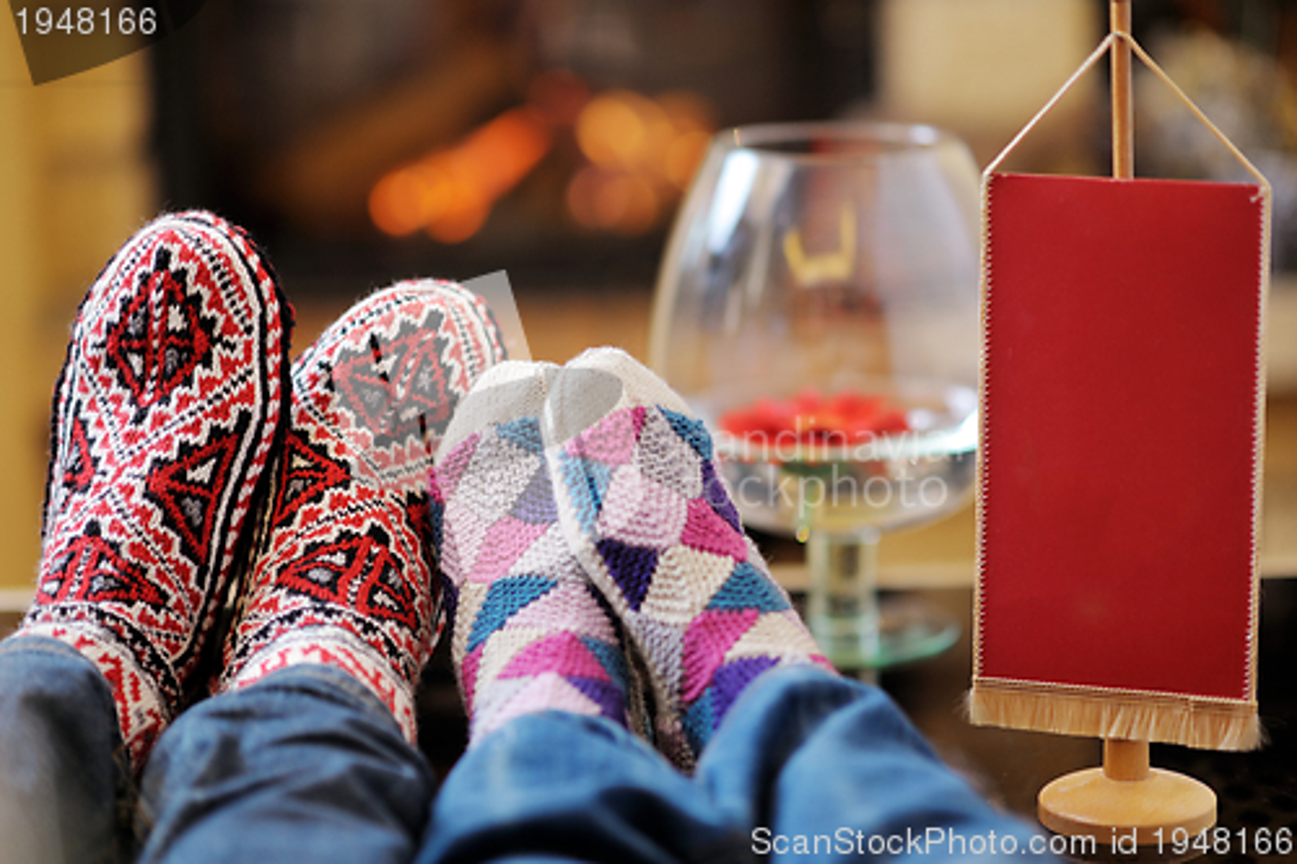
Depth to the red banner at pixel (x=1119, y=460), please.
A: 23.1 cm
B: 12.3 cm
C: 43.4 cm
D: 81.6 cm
D: 81.6 cm
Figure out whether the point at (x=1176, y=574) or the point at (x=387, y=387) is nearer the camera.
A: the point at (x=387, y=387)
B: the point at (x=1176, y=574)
B: the point at (x=1176, y=574)
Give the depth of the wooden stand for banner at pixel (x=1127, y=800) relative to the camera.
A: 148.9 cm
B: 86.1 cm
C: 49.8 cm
B: 86.1 cm
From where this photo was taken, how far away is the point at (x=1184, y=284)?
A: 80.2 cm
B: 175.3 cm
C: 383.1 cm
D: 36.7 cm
A: 80.2 cm
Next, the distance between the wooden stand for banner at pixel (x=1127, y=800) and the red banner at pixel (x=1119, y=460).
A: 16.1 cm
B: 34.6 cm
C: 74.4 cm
A: 16.1 cm
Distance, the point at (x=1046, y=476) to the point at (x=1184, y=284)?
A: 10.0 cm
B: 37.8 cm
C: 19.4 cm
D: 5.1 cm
A: 10.0 cm
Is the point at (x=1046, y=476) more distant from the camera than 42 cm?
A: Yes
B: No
A: Yes
